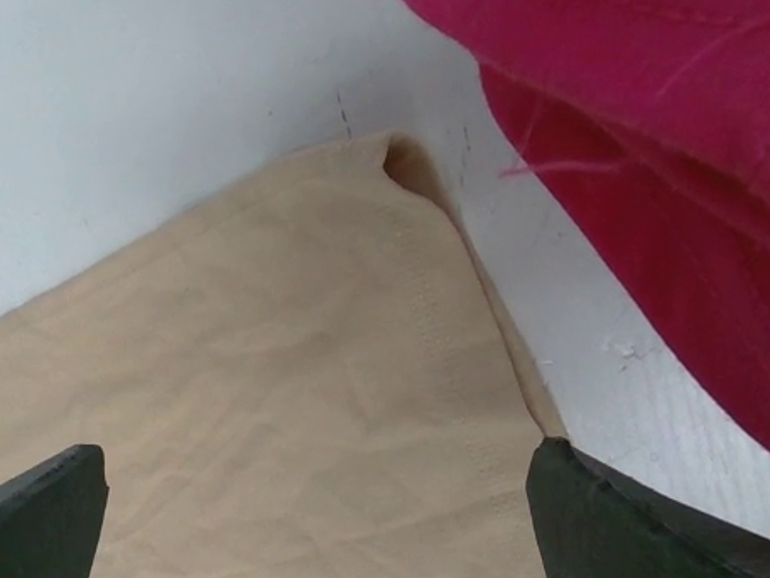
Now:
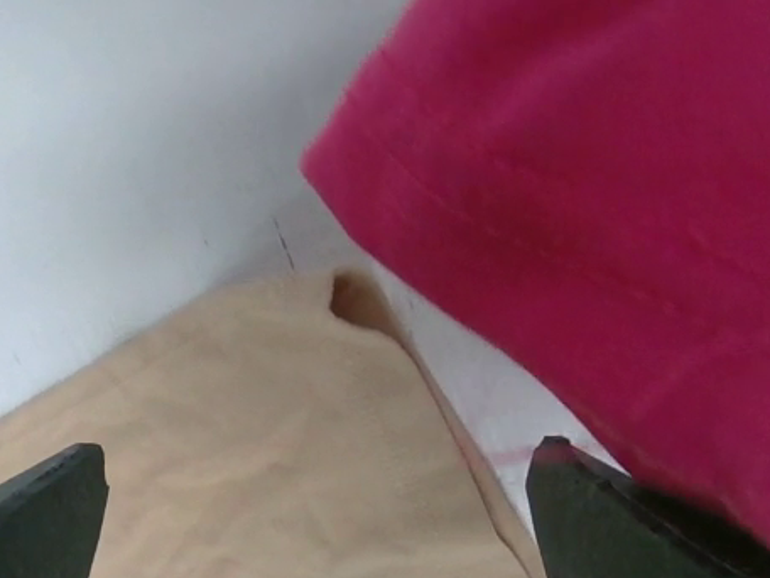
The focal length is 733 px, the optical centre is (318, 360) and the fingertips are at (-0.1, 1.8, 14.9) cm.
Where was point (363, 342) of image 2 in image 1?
[413, 212]
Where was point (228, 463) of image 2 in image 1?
[275, 331]
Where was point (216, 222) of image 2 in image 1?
[281, 92]
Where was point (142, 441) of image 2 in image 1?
[197, 307]
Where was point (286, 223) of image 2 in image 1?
[348, 97]
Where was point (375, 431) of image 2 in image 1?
[418, 304]
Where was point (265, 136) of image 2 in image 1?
[332, 11]
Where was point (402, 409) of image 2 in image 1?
[445, 283]
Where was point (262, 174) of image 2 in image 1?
[329, 46]
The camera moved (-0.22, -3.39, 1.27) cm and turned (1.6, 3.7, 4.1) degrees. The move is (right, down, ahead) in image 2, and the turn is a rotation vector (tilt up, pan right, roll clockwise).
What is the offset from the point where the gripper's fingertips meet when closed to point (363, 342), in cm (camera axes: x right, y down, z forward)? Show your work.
In image 1: (413, 212)
Lens distortion: small
Without the rotation = (413, 212) rotated by (-1.6, -3.7, -4.1) degrees = (355, 229)
Parallax in y = 229 - 342 = -113 px
Pixels from centre = 229 - 360 = -131 px
Depth = (focal length * move down - pixels from centre * move ahead) / parallax = (733 * (-3.39) - (-131) * 1.27) / (-113) = (-2484.87 - (-166.37)) / (-113) = -2318.5 / (-113) = 20.5 cm
Right of the camera = (x - centre x) * depth / focal length = (363 - 318) * 20.5 / 733 = 1.3 cm
Down from the camera = (y - centre y) * depth / focal length = (342 - 360) * 20.5 / 733 = -0.5 cm
Offset = (right, down, depth) - fingertips = (1.3, -0.5, 20.5) - (-0.1, 1.8, 14.9) = (1.4, -2.3, 5.6) cm
Between the fingers? no
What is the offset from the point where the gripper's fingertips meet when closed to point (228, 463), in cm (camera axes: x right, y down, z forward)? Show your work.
In image 1: (275, 331)
Lens distortion: small
Without the rotation = (275, 331) rotated by (-1.6, -3.7, -4.1) degrees = (226, 356)
Parallax in y = 356 - 463 = -107 px
Pixels from centre = 356 - 360 = -4 px
Depth = (focal length * move down - pixels from centre * move ahead) / parallax = (733 * (-3.39) - (-4) * 1.27) / (-107) = (-2484.87 - (-5.08)) / (-107) = -2479.79 / (-107) = 23.2 cm
Right of the camera = (x - centre x) * depth / focal length = (228 - 318) * 23.2 / 733 = -2.8 cm
Down from the camera = (y - centre y) * depth / focal length = (463 - 360) * 23.2 / 733 = 3.3 cm
Offset = (right, down, depth) - fingertips = (-2.8, 3.3, 23.2) - (-0.1, 1.8, 14.9) = (-2.7, 1.5, 8.3) cm
Between the fingers? no
